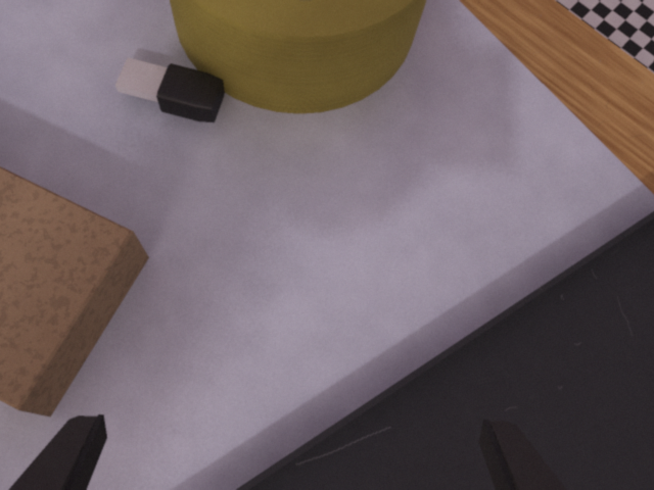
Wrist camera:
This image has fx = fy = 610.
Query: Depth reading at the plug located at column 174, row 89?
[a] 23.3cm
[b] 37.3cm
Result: [a]
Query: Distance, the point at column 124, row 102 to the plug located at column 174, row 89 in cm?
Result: 2.6cm
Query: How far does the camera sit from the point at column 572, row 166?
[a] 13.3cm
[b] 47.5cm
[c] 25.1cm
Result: [c]
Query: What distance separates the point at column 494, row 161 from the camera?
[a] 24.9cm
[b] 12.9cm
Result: [a]
